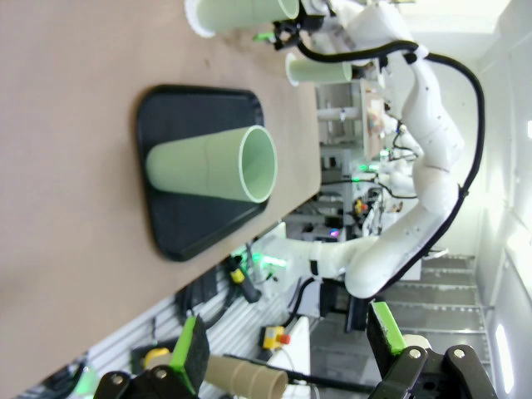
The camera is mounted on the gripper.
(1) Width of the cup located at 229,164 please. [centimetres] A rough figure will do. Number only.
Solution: 7
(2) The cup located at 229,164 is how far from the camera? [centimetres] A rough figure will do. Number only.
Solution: 31
